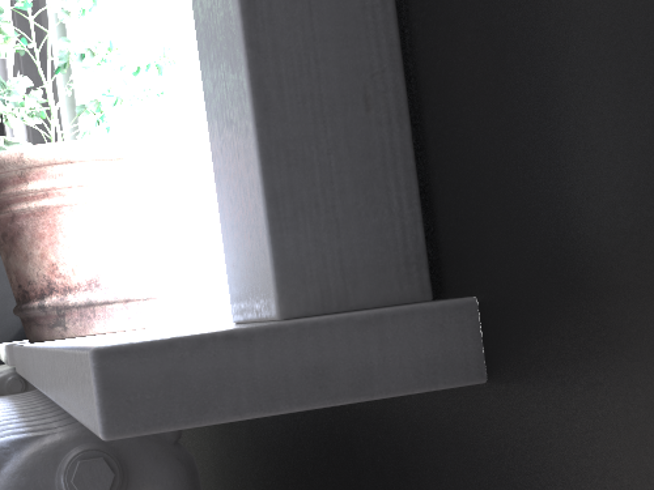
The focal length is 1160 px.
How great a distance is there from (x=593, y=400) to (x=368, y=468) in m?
0.49

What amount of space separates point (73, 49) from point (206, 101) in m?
1.06

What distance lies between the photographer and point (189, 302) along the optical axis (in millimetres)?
2605

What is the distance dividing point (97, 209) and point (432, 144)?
3.98ft

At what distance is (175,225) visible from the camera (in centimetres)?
261

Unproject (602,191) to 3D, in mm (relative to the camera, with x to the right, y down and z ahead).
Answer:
(166, -32, 704)

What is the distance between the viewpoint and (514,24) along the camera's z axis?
791 mm

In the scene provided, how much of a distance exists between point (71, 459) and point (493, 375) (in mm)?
570

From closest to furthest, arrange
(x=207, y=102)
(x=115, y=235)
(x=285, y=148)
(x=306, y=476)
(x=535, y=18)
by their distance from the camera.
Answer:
(x=535, y=18) < (x=285, y=148) < (x=207, y=102) < (x=306, y=476) < (x=115, y=235)

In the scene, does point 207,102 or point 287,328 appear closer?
point 287,328

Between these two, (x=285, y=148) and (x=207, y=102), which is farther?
(x=207, y=102)

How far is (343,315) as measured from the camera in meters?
0.86

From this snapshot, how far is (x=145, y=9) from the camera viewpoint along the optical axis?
8.64 ft

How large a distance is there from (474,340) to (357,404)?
0.34m

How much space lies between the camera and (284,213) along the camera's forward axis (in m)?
0.93

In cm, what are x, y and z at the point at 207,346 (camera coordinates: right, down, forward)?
(-9, 7, 83)

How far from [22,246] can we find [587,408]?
1.50m

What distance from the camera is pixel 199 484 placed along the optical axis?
1.33 m

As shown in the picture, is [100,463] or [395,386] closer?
[395,386]

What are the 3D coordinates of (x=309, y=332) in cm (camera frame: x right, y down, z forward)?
(-1, 6, 85)

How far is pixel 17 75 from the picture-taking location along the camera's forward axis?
4.36 metres

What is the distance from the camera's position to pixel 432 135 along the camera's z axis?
37.1 inches

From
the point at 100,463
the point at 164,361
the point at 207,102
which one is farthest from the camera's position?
the point at 100,463
